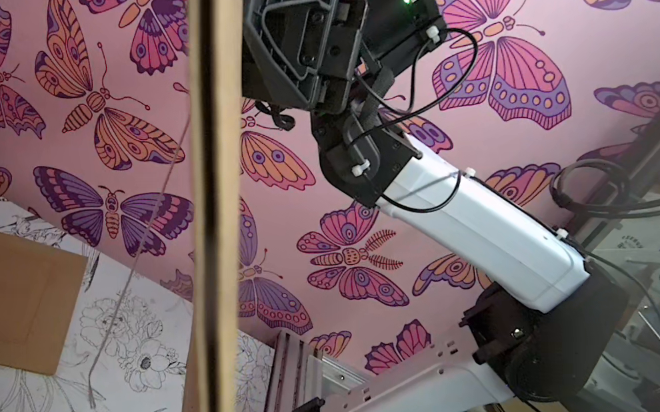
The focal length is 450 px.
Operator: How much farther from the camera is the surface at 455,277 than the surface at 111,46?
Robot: Close to 13.9 cm.
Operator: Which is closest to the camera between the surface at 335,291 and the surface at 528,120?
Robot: Looks like the surface at 528,120.
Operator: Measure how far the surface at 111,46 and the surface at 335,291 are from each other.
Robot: About 55.0 cm.
